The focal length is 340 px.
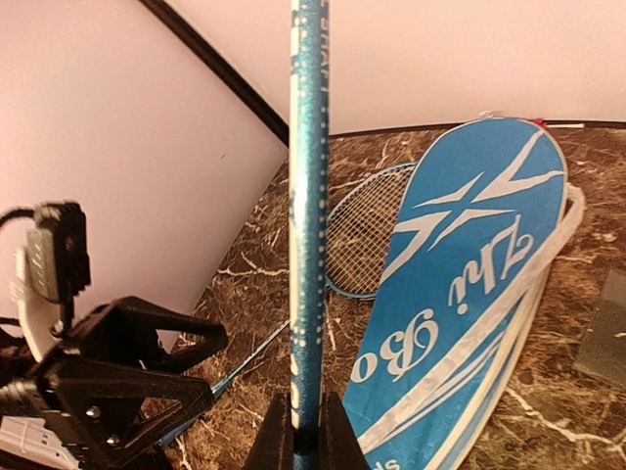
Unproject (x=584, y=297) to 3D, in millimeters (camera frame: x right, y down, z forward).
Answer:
(275, 60, 246)

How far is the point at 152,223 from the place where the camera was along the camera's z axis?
63.8 centimetres

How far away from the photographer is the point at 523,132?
0.366 metres

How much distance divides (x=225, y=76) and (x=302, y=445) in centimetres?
75.8

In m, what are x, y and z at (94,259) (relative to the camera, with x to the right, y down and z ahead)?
(-0.408, 0.047, 0.565)

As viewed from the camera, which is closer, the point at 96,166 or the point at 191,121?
the point at 96,166

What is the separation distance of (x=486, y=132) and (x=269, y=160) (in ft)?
1.743

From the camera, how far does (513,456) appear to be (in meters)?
0.213

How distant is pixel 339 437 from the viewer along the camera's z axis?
6.7 centimetres

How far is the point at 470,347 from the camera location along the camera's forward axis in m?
0.289

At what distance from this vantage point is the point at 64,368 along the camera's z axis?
0.133 metres

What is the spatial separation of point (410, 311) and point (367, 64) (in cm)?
40.1

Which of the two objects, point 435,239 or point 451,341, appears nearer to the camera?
point 451,341

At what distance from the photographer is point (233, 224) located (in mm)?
762

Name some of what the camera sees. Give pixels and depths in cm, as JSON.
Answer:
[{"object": "thin blue-handled racket", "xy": [307, 196], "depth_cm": 5.5}]

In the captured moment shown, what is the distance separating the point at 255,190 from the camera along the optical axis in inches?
31.22

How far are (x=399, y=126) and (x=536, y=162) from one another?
30.7cm

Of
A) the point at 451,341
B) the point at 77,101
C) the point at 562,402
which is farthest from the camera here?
the point at 77,101
